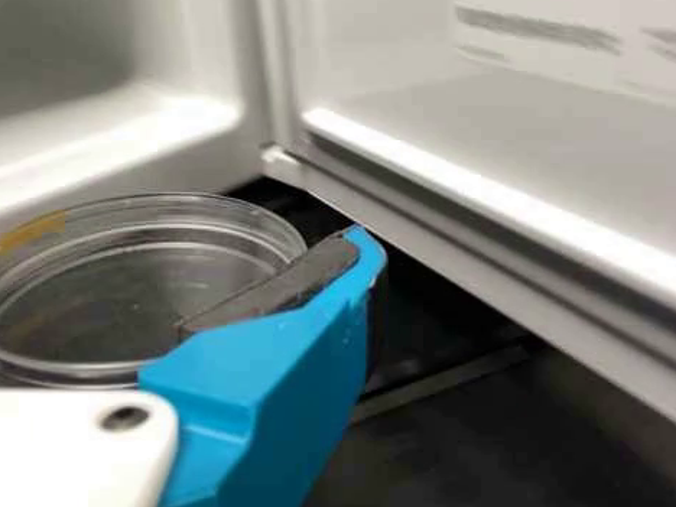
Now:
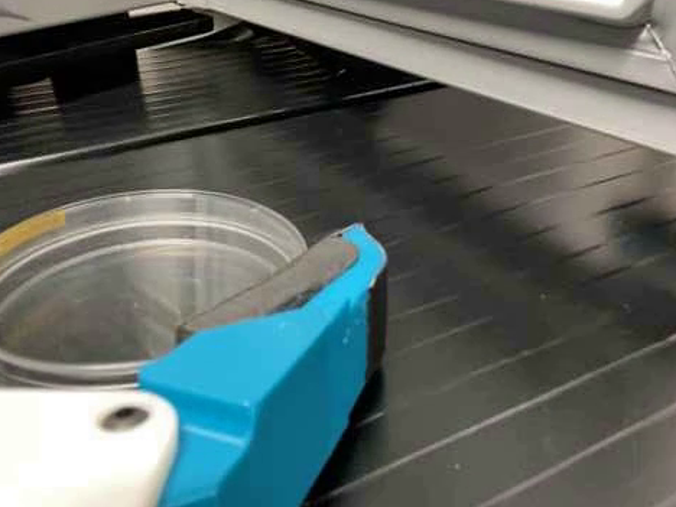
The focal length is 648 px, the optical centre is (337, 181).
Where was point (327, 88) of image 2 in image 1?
[468, 318]
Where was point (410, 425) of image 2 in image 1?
out of view
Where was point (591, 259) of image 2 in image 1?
out of view
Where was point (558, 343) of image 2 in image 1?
out of view
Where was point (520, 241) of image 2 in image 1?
out of view
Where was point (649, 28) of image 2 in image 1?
out of view
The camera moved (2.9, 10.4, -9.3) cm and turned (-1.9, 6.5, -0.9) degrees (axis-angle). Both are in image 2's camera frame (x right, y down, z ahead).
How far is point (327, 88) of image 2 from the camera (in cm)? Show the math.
Same point in image 1: (468, 318)
Lens distortion: small
With the camera's turn undone = (468, 318) rotated by (1.9, -6.5, 0.9) degrees = (390, 295)
Parallax in y = 295 - 88 = 207 px
Pixels from centre = 295 - 181 = 114 px
Depth = (focal length * move down - pixels from centre * move ahead) / parallax = (648 * 10.4 - 114 * (-9.3)) / 207 = (6739.2 - (-1060.2)) / 207 = 7799.4 / 207 = 37.7 cm
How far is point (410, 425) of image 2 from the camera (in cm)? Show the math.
Same point in image 1: out of view, so can't triangulate
Estimated depth: about 15.4 cm
